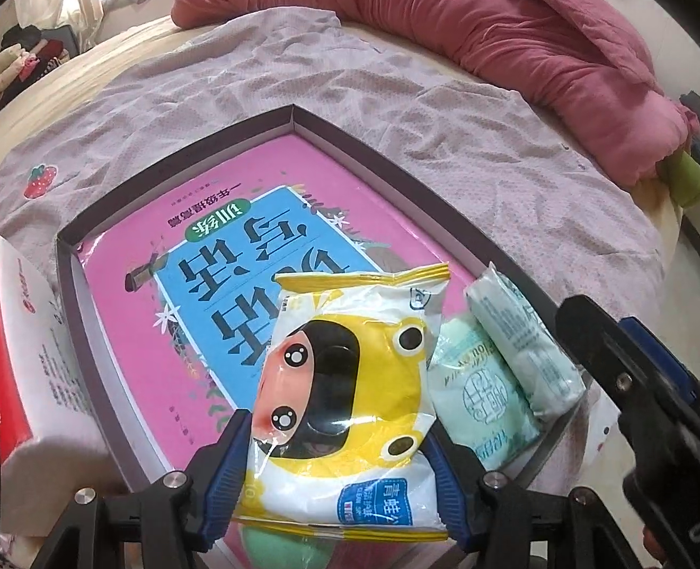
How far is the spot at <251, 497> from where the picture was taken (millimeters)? The spot at <251, 497> sits about 83 mm away.
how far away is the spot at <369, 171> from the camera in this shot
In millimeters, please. 230 mm.
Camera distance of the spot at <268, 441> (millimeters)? That's 95 mm.
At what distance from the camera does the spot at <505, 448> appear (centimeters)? Somewhere near 11.7 cm.
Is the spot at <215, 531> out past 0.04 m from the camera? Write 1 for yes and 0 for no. 1
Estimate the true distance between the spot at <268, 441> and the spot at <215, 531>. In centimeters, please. My estimate is 3.9 cm.
